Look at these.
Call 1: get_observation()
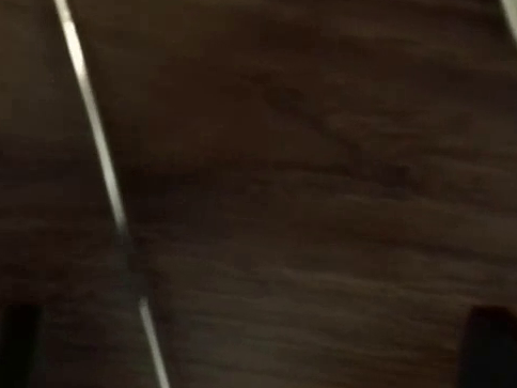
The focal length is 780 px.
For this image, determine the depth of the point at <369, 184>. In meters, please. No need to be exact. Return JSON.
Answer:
{"result_m": 0.19}
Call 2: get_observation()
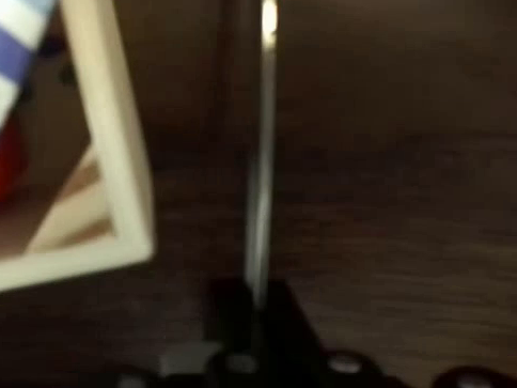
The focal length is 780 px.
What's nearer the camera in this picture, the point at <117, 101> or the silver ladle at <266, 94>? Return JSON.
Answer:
{"result": "point at <117, 101>"}
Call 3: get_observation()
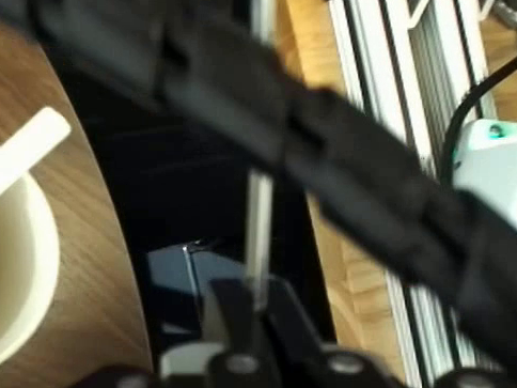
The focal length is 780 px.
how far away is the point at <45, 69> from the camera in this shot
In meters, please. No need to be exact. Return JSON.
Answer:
{"result_m": 0.36}
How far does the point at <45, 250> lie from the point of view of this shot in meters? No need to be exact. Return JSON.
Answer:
{"result_m": 0.24}
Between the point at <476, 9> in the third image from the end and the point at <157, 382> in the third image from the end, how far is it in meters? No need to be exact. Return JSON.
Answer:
{"result_m": 0.11}
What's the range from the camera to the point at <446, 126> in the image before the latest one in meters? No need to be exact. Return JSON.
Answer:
{"result_m": 0.18}
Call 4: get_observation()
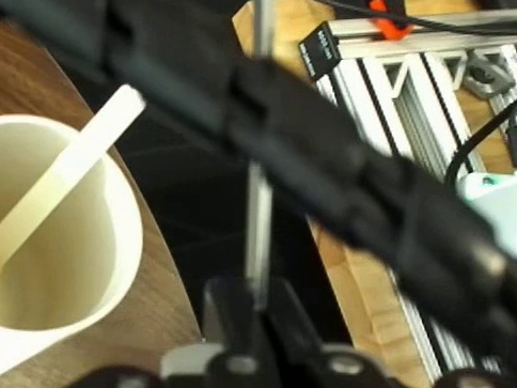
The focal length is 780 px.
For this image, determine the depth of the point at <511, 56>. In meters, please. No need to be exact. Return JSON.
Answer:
{"result_m": 0.81}
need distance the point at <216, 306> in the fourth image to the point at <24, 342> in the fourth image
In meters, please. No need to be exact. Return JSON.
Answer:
{"result_m": 0.11}
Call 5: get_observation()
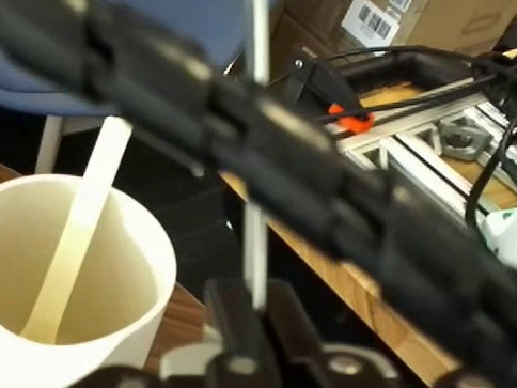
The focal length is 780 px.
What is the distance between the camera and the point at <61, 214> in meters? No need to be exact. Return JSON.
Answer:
{"result_m": 0.30}
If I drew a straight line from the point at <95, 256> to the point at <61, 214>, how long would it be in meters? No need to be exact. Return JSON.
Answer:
{"result_m": 0.02}
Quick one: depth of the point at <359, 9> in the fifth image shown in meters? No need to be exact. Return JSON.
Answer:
{"result_m": 2.21}
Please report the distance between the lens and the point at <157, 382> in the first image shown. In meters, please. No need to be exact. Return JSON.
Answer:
{"result_m": 0.19}
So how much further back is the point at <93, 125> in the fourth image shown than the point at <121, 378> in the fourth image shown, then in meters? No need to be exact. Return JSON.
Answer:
{"result_m": 0.16}
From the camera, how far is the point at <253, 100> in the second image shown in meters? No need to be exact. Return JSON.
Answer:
{"result_m": 0.17}
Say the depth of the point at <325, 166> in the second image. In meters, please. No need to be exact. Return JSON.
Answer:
{"result_m": 0.18}
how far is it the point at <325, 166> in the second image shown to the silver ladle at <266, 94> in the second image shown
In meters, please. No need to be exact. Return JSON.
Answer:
{"result_m": 0.02}
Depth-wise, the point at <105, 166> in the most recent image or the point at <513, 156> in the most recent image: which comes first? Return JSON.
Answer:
{"result": "point at <105, 166> in the most recent image"}
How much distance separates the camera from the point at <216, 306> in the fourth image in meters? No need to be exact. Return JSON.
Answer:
{"result_m": 0.15}
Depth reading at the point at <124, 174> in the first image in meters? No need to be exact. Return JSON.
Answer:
{"result_m": 0.18}
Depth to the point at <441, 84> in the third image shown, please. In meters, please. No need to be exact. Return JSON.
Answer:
{"result_m": 0.67}
